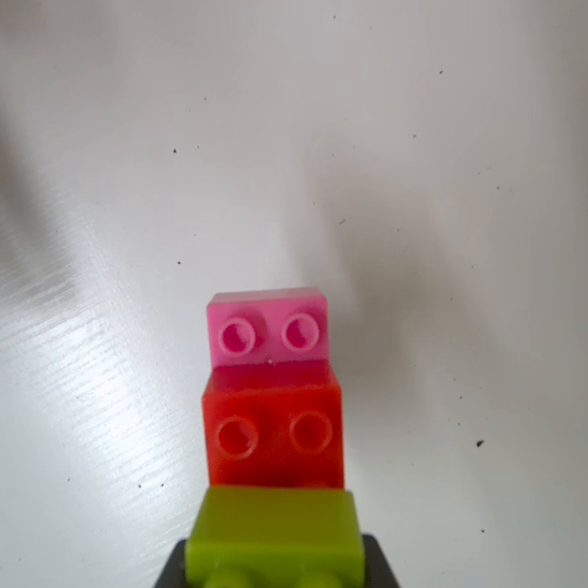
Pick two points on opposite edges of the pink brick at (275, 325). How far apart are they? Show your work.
Physical size ≈ 2.9 cm
Opposite edges: (209, 330), (327, 322)
Size in pixels = √((327 − 209)² + (330 − 322)²) = 118 px
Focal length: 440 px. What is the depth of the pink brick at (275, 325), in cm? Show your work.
Depth = focal length × physical size ÷ size in pixels = 440 × 2.9 ÷ 118 = 10.8 cm
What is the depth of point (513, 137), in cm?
20.1
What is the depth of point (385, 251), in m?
0.21
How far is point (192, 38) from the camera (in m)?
0.19
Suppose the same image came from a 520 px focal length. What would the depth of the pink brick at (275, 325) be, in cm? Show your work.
Depth = focal length × physical size ÷ size in pixels = 520 × 2.9 ÷ 118 = 12.8 cm
